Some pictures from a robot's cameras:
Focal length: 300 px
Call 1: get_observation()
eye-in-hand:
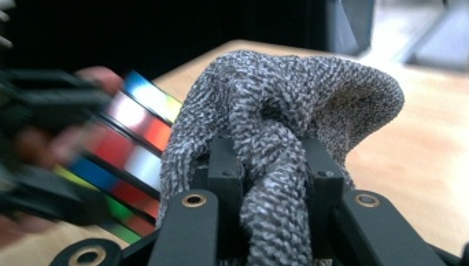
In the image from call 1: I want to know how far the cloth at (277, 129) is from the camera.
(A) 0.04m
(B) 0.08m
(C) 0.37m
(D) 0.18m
B
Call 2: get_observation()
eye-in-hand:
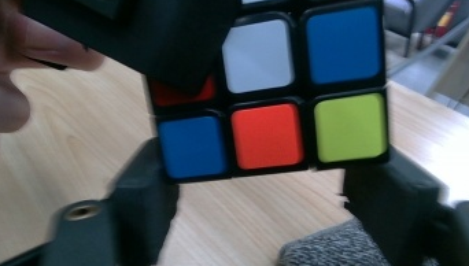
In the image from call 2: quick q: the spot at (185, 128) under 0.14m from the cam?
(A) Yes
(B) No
A
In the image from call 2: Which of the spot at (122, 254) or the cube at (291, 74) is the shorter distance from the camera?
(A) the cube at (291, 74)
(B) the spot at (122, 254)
A
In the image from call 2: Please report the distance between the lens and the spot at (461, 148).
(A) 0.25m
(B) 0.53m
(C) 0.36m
C
